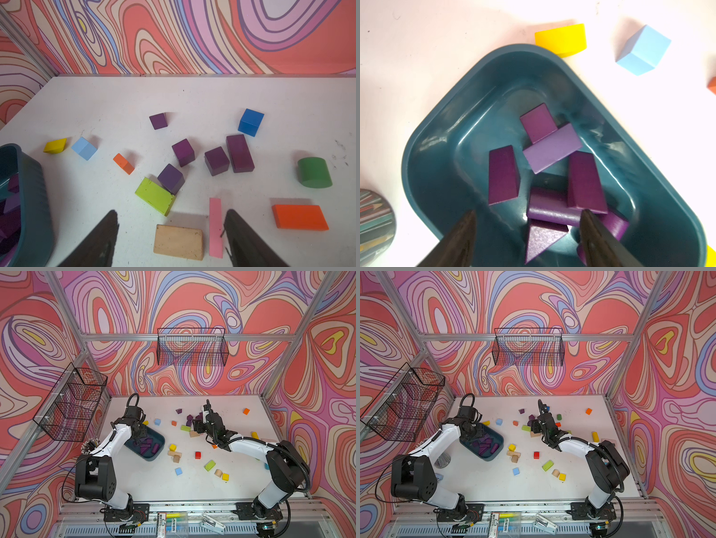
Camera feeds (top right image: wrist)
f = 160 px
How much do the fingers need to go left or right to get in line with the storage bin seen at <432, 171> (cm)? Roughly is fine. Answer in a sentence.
To line the gripper up with the storage bin seen at <432, 171>, it needs to move 9 centimetres to the left.
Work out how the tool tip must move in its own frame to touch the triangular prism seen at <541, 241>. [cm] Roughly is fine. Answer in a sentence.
The fingertips will meet the triangular prism seen at <541, 241> after a gripper-frame move of 1 centimetre to the right, 9 centimetres down and 4 centimetres forward.
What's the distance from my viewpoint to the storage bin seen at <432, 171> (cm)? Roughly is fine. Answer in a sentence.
The distance between the lens and the storage bin seen at <432, 171> is 16 centimetres.
